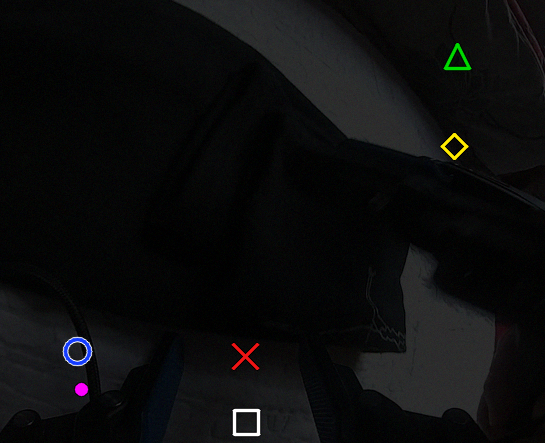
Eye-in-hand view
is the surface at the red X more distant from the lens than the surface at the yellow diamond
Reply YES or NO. NO
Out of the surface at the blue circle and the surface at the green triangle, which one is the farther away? the surface at the green triangle
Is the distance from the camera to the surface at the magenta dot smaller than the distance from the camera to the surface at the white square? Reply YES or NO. YES
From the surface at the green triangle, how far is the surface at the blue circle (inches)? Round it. About 20 inches, straight-line.
